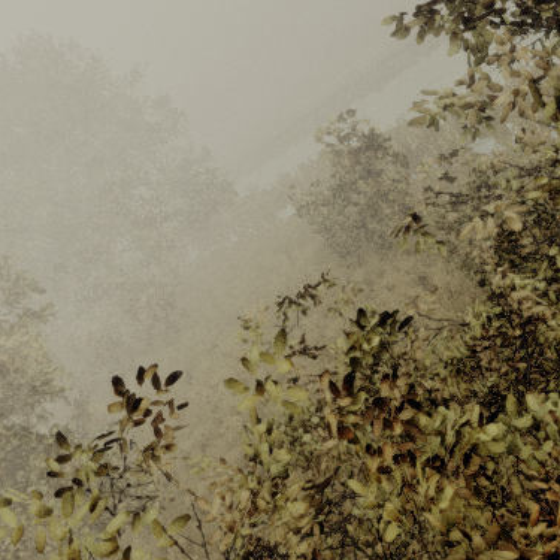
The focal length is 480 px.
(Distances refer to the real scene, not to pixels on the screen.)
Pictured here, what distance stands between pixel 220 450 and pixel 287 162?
2997 centimetres

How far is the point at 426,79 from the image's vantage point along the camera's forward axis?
3198 cm

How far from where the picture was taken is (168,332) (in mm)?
20077

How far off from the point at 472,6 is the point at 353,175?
29.6ft

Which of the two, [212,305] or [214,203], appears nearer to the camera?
[212,305]

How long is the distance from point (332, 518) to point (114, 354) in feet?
54.7

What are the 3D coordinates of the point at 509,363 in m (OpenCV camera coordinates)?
(1.85, 0.63, 4.25)

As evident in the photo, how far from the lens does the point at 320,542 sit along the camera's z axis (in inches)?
124

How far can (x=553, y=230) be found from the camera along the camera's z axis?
5.38m

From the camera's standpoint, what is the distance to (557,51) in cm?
318

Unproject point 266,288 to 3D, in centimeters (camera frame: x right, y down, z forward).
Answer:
(-57, 19, 1783)

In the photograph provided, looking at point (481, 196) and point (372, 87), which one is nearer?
point (481, 196)

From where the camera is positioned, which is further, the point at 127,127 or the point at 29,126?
the point at 127,127

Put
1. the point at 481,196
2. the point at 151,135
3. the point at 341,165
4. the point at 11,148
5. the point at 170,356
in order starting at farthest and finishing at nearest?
1. the point at 151,135
2. the point at 11,148
3. the point at 170,356
4. the point at 341,165
5. the point at 481,196

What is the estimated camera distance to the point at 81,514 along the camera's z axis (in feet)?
6.02

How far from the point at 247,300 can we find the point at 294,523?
15.2 metres

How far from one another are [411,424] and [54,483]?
8.73m

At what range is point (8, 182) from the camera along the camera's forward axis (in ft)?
61.7

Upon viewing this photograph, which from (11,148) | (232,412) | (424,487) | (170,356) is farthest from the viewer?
(11,148)

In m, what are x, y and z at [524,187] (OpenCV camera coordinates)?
(2.37, -0.95, 4.81)

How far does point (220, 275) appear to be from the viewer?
2269cm
